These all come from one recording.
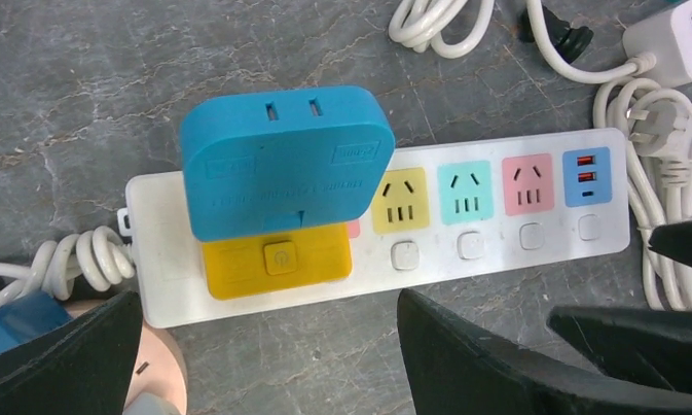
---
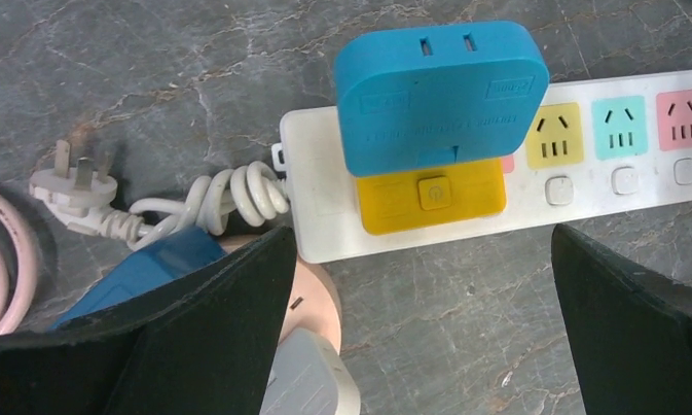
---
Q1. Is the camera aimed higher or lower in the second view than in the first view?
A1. lower

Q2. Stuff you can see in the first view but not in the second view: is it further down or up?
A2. up

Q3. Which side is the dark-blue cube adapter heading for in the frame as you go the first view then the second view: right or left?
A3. right

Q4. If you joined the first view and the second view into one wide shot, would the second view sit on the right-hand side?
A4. no

